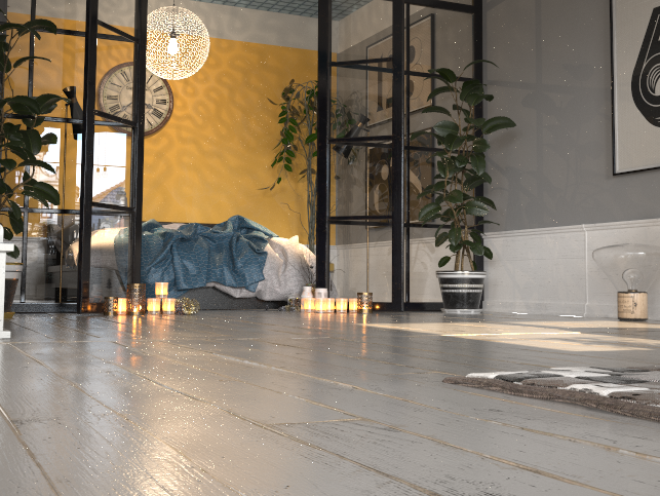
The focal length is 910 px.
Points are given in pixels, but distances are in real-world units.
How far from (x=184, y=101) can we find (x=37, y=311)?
12.1 feet

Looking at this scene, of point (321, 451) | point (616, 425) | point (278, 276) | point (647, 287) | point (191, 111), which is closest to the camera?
point (321, 451)

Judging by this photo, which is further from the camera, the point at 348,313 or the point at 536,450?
the point at 348,313

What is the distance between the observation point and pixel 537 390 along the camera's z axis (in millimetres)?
1563

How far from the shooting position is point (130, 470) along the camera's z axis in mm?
946

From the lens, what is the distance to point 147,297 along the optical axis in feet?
20.9

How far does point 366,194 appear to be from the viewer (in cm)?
633

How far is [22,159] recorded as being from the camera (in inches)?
221

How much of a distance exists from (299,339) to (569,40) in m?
3.84

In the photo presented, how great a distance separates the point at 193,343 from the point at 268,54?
263 inches

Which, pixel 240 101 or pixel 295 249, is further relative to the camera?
pixel 240 101

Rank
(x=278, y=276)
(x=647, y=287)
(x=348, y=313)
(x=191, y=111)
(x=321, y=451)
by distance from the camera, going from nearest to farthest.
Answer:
(x=321, y=451), (x=647, y=287), (x=348, y=313), (x=278, y=276), (x=191, y=111)

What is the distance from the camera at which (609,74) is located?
577 cm

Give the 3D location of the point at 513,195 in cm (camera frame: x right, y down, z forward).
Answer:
(135, -39, 667)

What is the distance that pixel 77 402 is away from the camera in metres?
1.48

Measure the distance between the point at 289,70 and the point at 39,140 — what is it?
4.40m

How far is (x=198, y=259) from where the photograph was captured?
651 cm

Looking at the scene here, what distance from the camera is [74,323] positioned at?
13.8 feet

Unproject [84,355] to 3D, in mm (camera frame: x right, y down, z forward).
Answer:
(-640, 281, 2386)

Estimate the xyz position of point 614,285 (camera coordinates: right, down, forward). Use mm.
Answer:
(1632, 216, 5227)

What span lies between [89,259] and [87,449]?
14.6ft

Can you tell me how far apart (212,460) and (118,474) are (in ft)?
0.42

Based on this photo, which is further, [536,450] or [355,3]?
[355,3]
